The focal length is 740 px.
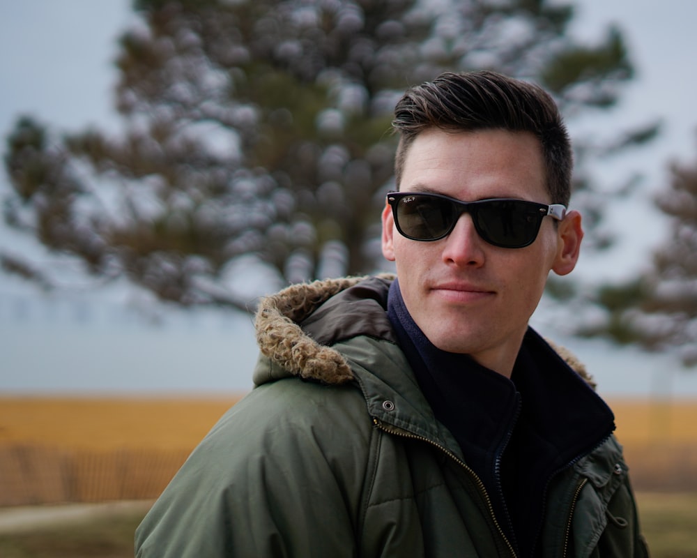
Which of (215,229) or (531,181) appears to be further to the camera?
(215,229)

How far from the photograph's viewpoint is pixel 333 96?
26.2 ft

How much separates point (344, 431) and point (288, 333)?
0.77ft

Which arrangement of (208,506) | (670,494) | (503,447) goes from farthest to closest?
1. (670,494)
2. (503,447)
3. (208,506)

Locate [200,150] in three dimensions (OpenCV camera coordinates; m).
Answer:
(-1.77, -1.53, 8.82)

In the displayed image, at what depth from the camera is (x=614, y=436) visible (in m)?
2.08

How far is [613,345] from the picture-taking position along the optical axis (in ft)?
30.5

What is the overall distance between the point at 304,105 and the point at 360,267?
2.10m

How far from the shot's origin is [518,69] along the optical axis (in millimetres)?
9609

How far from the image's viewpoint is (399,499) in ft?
4.39

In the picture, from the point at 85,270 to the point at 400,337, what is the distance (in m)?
7.97

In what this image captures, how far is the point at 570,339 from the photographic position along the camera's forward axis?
9391 millimetres

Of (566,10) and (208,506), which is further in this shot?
(566,10)

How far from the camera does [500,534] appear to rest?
4.75 feet

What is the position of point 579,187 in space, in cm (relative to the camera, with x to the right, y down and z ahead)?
(299, -118, 957)

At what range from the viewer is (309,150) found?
28.0 feet

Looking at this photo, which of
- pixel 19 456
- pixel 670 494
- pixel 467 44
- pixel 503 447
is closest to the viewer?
pixel 503 447

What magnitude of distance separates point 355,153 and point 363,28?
2023 mm

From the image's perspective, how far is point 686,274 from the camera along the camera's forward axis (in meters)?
11.8

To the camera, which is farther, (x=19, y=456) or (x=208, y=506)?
(x=19, y=456)

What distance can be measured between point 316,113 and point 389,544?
6712mm

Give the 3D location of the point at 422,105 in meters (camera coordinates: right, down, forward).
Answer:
(0.17, -0.39, 1.68)

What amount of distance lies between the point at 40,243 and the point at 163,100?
226 cm
